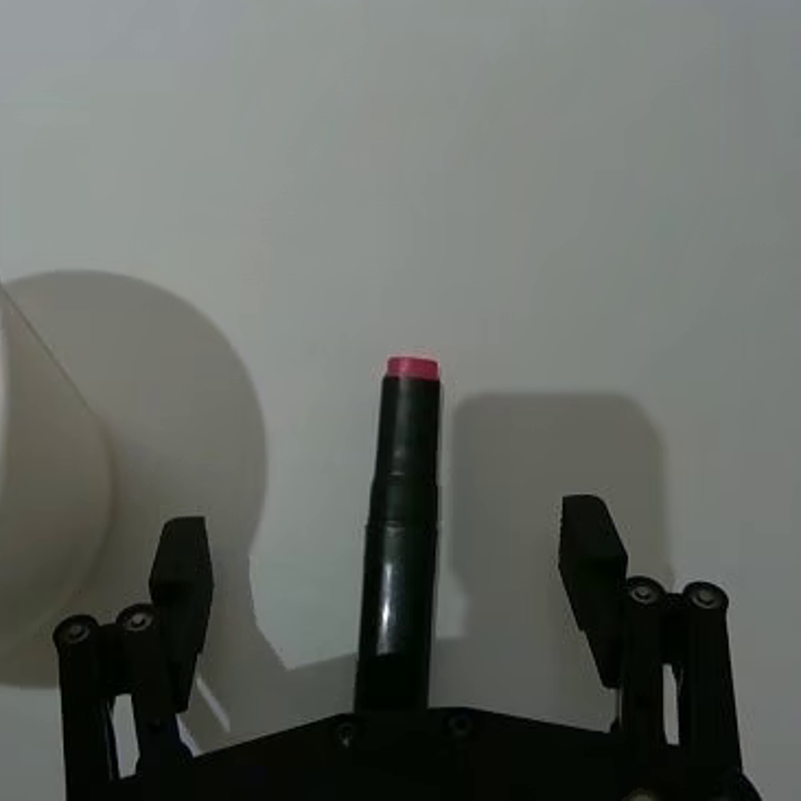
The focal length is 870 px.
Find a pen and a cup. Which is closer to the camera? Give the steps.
Pen: pixel (408, 419), depth ≈ 20.4 cm
Cup: pixel (38, 460), depth ≈ 11.8 cm
Depths: 11.8 < 20.4
Closer to the camera: cup
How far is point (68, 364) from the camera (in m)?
0.222
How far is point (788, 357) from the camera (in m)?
0.225
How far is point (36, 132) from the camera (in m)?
0.236
